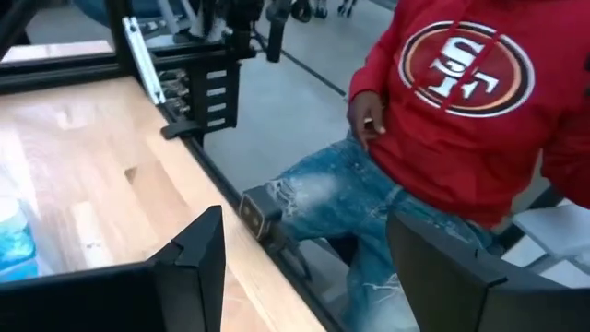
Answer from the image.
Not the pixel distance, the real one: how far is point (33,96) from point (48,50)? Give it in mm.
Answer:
160
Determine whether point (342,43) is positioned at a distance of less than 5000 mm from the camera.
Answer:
yep
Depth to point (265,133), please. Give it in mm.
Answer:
1994
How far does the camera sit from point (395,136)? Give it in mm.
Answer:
681
